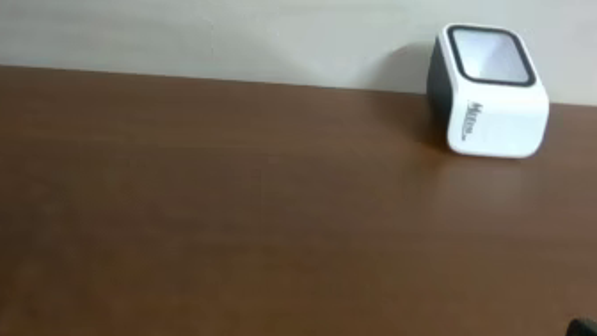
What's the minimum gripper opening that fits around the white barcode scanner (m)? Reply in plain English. Somewhere near 0.112 m.
